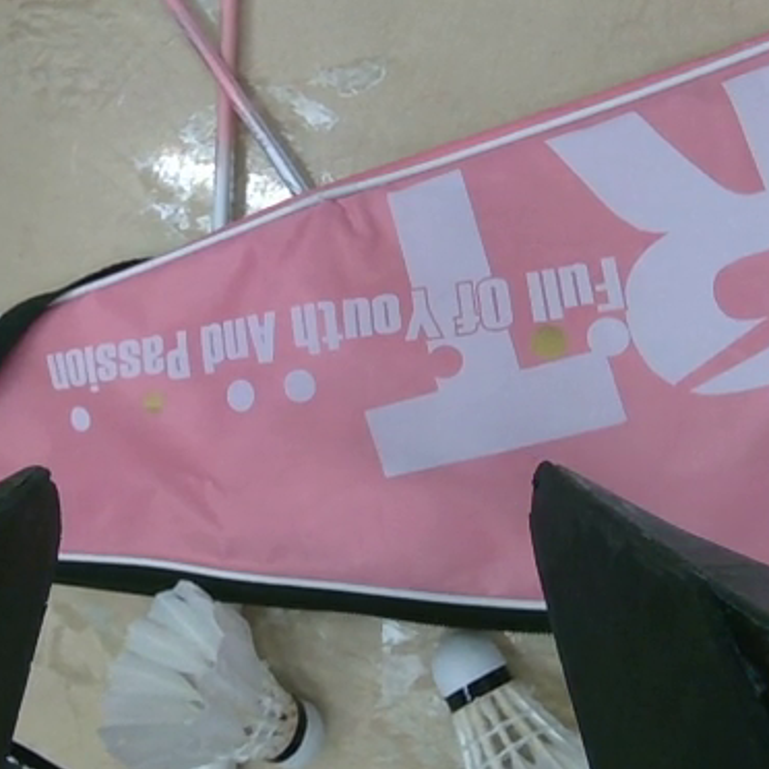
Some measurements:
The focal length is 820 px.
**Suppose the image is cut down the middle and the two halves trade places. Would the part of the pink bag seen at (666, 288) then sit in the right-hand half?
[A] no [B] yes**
A

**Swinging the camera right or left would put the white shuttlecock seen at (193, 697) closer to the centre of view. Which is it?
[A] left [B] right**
A

